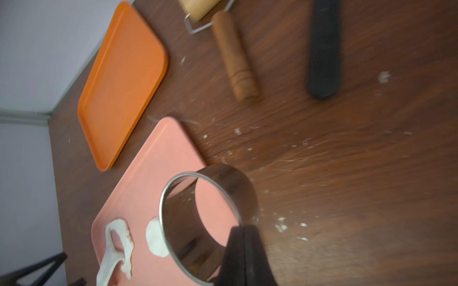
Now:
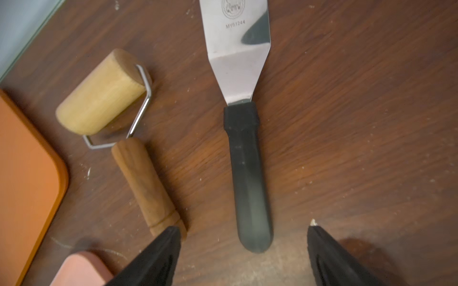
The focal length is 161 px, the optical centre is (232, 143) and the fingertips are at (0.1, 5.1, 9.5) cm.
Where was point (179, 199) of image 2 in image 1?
[255, 70]
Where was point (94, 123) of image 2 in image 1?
[201, 4]
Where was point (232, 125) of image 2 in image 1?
out of view
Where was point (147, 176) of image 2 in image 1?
[236, 40]
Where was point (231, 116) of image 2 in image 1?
out of view
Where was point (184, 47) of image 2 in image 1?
out of view
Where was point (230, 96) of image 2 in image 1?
out of view
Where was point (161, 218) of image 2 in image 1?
[244, 70]
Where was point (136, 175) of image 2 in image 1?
[228, 37]
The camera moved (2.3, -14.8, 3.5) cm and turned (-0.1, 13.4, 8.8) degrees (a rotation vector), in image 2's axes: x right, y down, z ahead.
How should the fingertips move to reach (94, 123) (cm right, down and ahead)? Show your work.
Same point in image 1: (201, 4)
Lens distortion: small, but non-square pixels can throw off triangulation
Estimated depth ≈ 17.1 cm
Right of the camera = (x − centre x) × depth / focal length = (94 − 232) × 17.1 / 161 = -14.7 cm
Down from the camera = (y − centre y) × depth / focal length = (123 − 143) × 17.1 / 161 = -2.1 cm
Offset = (right, down, depth) − fingertips = (-14.7, -2.1, 17.1) − (0.1, 5.1, 9.5) = (-14.8, -7.2, 7.6) cm
Between the fingers? no
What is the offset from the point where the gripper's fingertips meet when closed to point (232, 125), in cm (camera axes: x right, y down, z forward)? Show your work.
Same point in image 1: out of view, so can't triangulate
Estimated depth ≈ 14.3 cm
Right of the camera = (x − centre x) × depth / focal length = (232 − 232) × 14.3 / 161 = 0.0 cm
Down from the camera = (y − centre y) × depth / focal length = (125 − 143) × 14.3 / 161 = -1.6 cm
Offset = (right, down, depth) − fingertips = (0.0, -1.6, 14.3) − (0.1, 5.1, 9.5) = (-0.1, -6.7, 4.8) cm
Between the fingers? no
